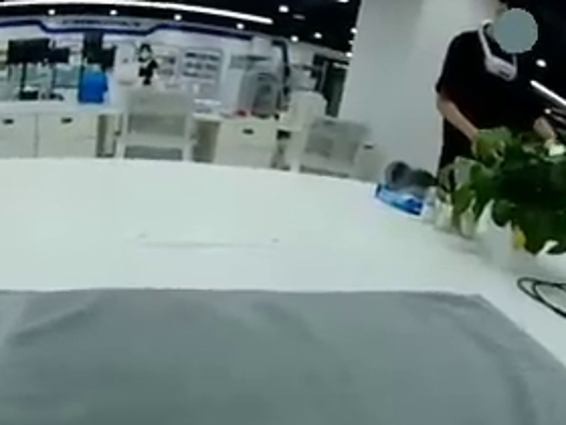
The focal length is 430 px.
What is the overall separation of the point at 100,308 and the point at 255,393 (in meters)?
0.182

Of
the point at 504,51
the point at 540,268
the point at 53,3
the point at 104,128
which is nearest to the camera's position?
the point at 540,268

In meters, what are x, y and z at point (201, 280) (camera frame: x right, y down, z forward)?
(-0.096, 0.077, 0.488)

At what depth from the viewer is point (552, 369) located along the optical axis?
434mm

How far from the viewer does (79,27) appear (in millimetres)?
5433

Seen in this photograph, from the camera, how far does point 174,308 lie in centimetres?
41.4

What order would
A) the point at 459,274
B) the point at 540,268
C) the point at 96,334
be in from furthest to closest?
the point at 540,268 > the point at 459,274 > the point at 96,334

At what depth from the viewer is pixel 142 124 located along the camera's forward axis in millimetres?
2707

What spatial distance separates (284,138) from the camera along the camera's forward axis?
3.003m

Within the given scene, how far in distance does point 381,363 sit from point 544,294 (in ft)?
1.712

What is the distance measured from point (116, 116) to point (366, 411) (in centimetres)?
272.4

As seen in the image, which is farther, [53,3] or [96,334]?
[53,3]

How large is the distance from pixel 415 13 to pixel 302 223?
3244 mm

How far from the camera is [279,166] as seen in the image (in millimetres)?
3010

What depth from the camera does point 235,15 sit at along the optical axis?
5.890 meters

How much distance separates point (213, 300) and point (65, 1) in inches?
259.17

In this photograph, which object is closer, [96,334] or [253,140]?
[96,334]

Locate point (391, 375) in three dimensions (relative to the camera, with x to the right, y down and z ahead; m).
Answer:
(0.102, 0.149, 0.369)

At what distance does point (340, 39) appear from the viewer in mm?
6092

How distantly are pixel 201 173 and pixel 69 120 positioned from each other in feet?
6.516

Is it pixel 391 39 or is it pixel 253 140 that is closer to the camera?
pixel 253 140

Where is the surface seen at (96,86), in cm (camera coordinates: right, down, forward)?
(-151.7, -110.3, 321.4)

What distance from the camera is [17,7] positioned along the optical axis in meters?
4.992
